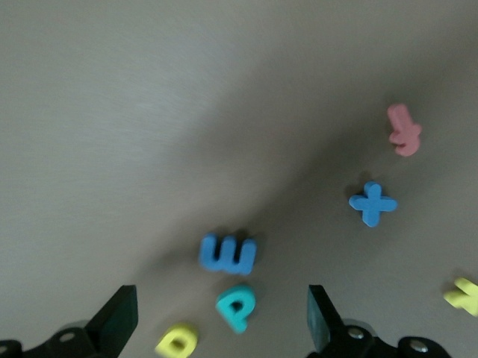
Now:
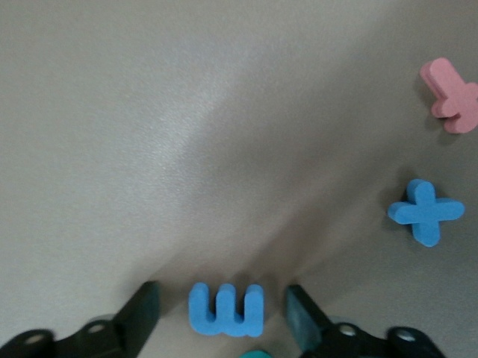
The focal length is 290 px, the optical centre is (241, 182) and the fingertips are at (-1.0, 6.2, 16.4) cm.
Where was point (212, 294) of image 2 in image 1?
[218, 241]
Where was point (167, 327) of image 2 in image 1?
[181, 264]
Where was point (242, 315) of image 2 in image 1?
[238, 258]
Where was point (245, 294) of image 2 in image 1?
[242, 244]
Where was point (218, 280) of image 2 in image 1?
[224, 231]
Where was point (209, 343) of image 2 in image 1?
[210, 276]
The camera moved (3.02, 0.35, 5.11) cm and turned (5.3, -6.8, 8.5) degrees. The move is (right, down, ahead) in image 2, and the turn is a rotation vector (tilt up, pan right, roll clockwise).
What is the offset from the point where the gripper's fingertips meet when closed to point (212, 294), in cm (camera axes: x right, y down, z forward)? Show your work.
In image 1: (218, 241)
Lens distortion: small
With the camera's turn undone = (218, 241) rotated by (-5.3, 6.8, -8.5) degrees = (263, 270)
Disparity in x = 263 - 212 = 51 px
Pixels from centre = 263 - 241 = 22 px
Depth = (focal length * move right - pixels from centre * move ahead) / disparity = (290 * 3.02 - 22 * 5.11) / 51 = (875.8 - 112.42) / 51 = 763.38 / 51 = 15.0 cm
Right of the camera = (x - centre x) * depth / focal length = (212 - 241) * 15.0 / 290 = -1.5 cm
Down from the camera = (y - centre y) * depth / focal length = (294 - 182) * 15.0 / 290 = 5.8 cm
From the fingertips = (right, down, depth) - fingertips = (-1.5, 5.8, 15.0) - (-1.0, 6.2, 16.4) = (-0.5, -0.4, -1.4) cm
Between the fingers? yes
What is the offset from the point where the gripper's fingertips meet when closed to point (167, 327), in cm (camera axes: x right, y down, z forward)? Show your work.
In image 1: (181, 264)
Lens distortion: small
With the camera's turn undone = (181, 264) rotated by (-5.3, 6.8, -8.5) degrees = (230, 298)
Disparity in x = 230 - 167 = 63 px
Pixels from centre = 230 - 241 = -11 px
Depth = (focal length * move right - pixels from centre * move ahead) / disparity = (290 * 3.02 - (-11) * 5.11) / 63 = (875.8 - (-56.21)) / 63 = 932.01 / 63 = 14.8 cm
Right of the camera = (x - centre x) * depth / focal length = (167 - 241) * 14.8 / 290 = -3.8 cm
Down from the camera = (y - centre y) * depth / focal length = (327 - 182) * 14.8 / 290 = 7.4 cm
From the fingertips = (right, down, depth) - fingertips = (-3.8, 7.4, 14.8) - (-1.0, 6.2, 16.4) = (-2.8, 1.2, -1.6) cm
Between the fingers? maybe
